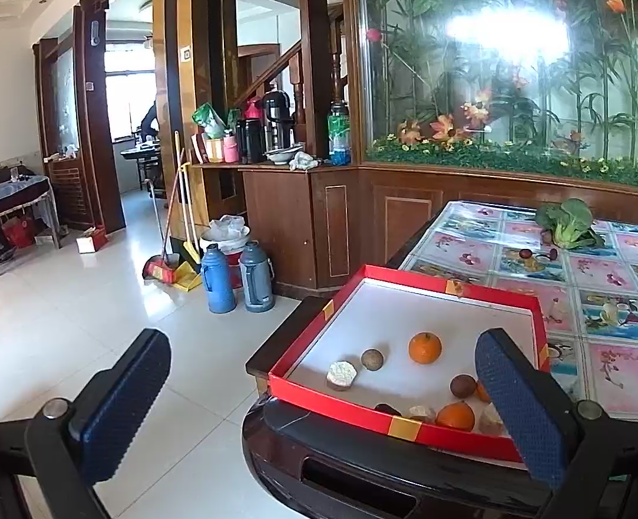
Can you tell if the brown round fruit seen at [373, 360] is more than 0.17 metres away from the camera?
yes

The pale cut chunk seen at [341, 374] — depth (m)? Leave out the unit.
0.33

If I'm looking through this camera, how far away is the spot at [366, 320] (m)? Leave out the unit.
0.44

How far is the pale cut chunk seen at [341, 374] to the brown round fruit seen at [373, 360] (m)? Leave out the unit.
0.04

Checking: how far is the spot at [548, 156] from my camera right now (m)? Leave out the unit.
1.31

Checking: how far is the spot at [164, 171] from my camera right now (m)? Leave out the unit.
2.18

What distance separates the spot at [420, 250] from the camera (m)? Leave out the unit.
0.63

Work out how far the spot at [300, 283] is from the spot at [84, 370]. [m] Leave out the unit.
1.19

